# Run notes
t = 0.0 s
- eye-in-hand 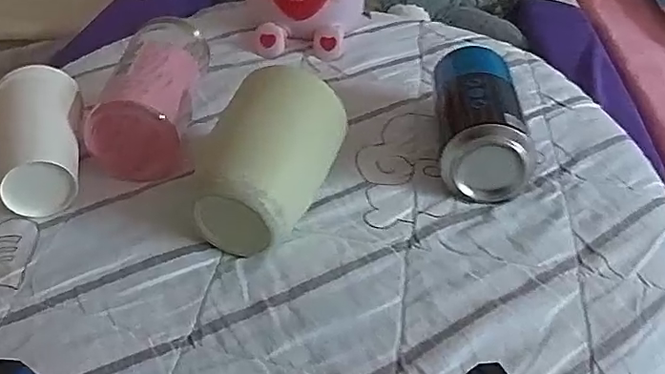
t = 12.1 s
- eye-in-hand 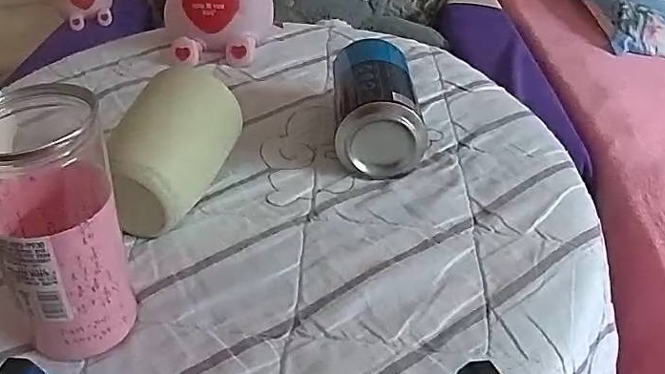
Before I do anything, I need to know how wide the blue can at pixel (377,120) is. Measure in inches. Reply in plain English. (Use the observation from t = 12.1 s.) That'd be about 2.3 inches.
